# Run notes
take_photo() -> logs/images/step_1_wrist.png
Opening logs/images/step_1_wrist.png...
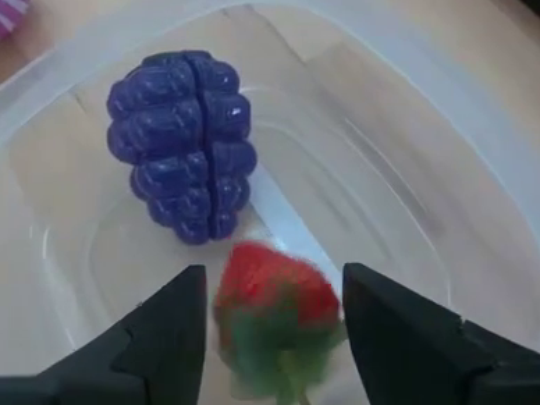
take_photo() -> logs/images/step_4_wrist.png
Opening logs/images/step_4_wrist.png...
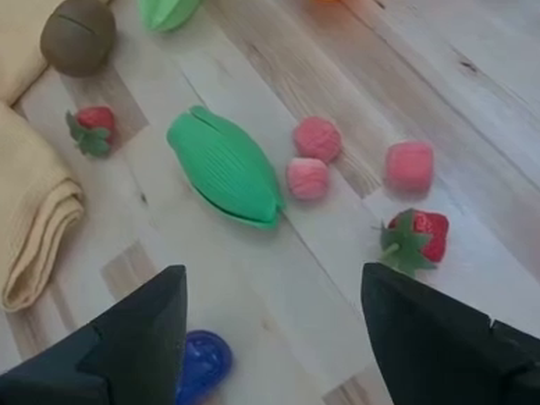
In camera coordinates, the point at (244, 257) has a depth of 29.4 centimeters.
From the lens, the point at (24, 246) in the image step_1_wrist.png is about 17.4 centimeters away.
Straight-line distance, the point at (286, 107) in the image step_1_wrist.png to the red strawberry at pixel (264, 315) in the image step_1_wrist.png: 11.1 centimeters.
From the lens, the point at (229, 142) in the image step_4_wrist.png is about 27.5 centimeters away.
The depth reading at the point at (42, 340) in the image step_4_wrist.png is 31.7 centimeters.
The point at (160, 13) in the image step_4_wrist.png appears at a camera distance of 33.7 centimeters.
